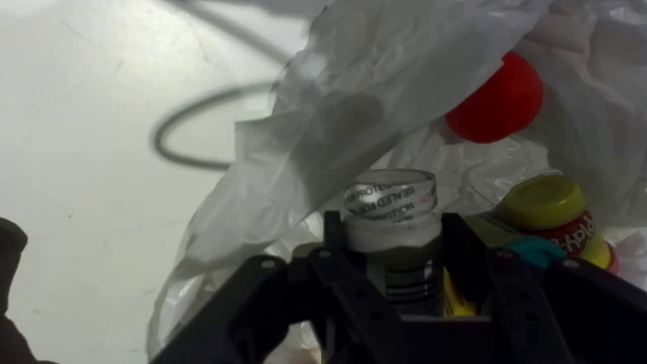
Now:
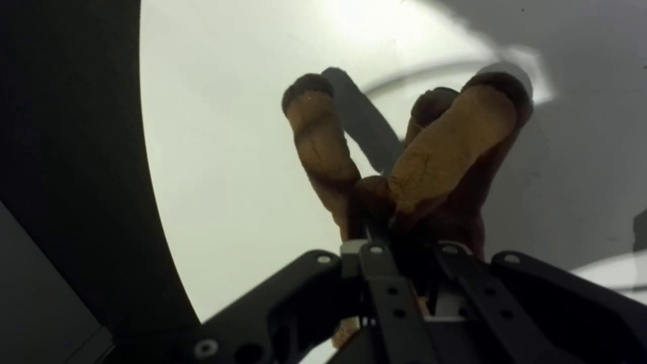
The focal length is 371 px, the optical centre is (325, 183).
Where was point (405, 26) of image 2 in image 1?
out of view
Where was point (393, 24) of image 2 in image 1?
out of view
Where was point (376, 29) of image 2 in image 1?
out of view
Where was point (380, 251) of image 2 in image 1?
on the gripper
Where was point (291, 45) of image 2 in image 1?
out of view
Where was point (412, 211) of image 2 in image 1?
moved
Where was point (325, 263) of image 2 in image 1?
on the gripper
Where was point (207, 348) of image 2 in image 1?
on the gripper
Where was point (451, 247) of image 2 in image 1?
on the gripper
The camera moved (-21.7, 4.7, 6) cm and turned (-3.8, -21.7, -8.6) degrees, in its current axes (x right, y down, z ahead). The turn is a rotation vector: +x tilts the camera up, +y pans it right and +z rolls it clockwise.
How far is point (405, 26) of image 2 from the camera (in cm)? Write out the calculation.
Same point in image 1: out of view, so can't triangulate
Estimated depth ~ 21.1 cm
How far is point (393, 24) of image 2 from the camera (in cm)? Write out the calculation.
Same point in image 1: out of view, so can't triangulate
Estimated depth ~ 21.3 cm
